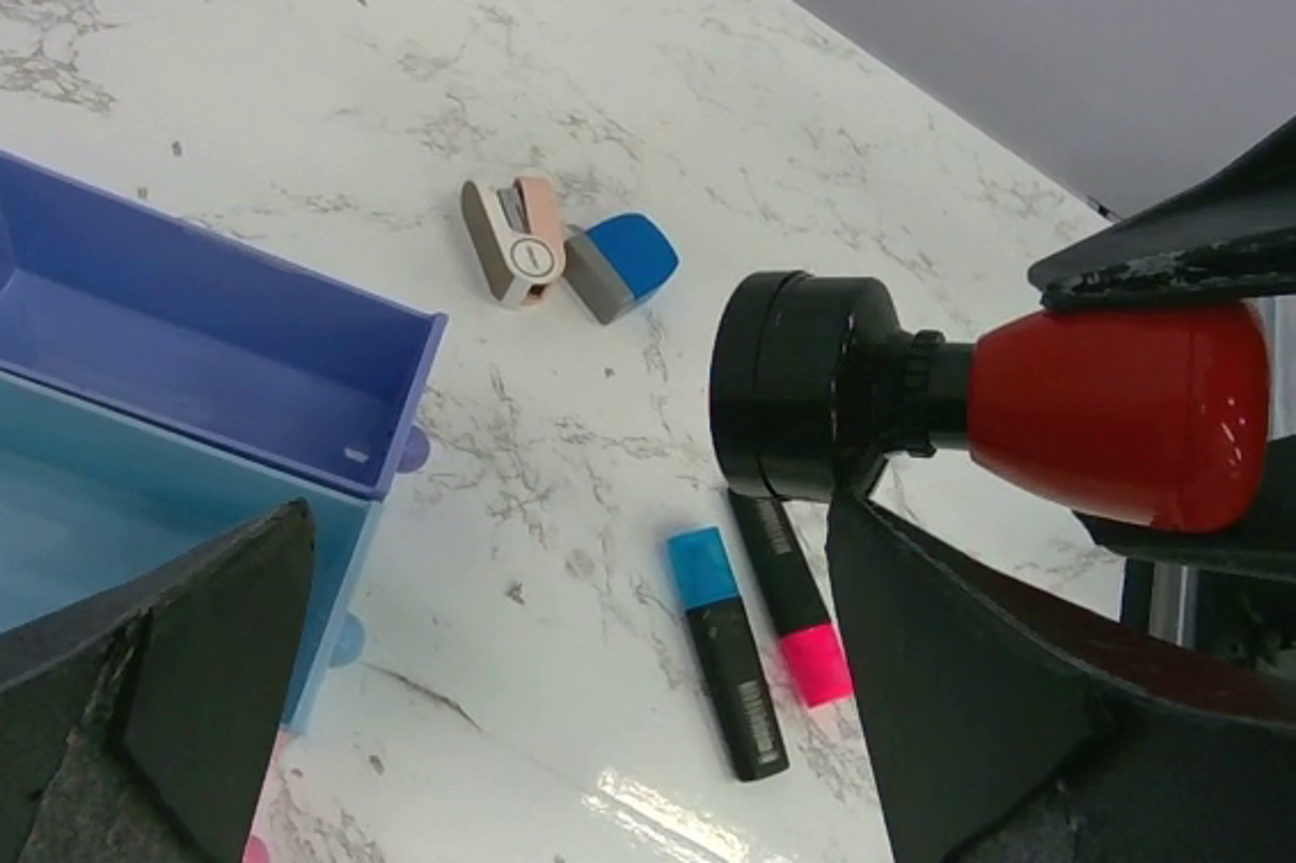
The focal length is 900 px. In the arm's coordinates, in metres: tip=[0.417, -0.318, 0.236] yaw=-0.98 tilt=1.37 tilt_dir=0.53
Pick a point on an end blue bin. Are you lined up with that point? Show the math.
End blue bin: pixel (37, 273)
Spot straight below the gripper: (401, 720)
Error right in the image ~ -0.160 m
Error up in the image ~ 0.159 m
Image right, in the arm's axes = (cos(yaw), sin(yaw)) = (cos(-0.98), sin(-0.98)) = (0.557, -0.830)
Image up, in the arm's axes = (-sin(yaw), cos(yaw)) = (0.830, 0.557)
Move = error right * image right + error up * image up = -0.160 * (0.557, -0.830) + 0.159 * (0.830, 0.557) = (0.043, 0.221) m
Target = tip + move = (0.417, -0.318) + (0.043, 0.221) = (0.460, -0.097) m
Distance to move = sqrt(0.043**2 + 0.221**2) = 0.225 m
Lined up (within 0.02 m)? 0.225 >= 0.02, so no
